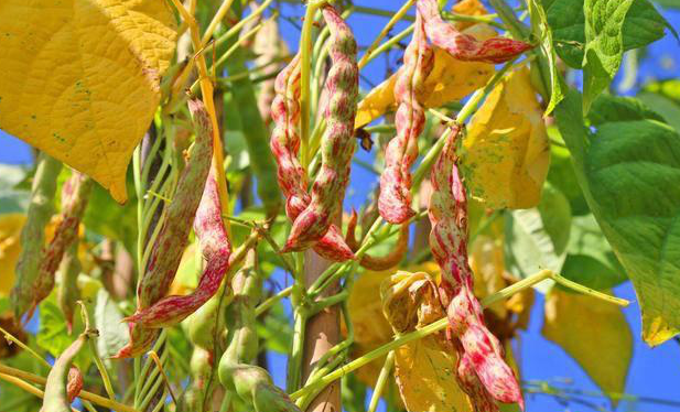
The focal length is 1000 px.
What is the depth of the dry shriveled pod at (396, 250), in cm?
78.8
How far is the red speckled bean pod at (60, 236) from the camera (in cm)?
93.7
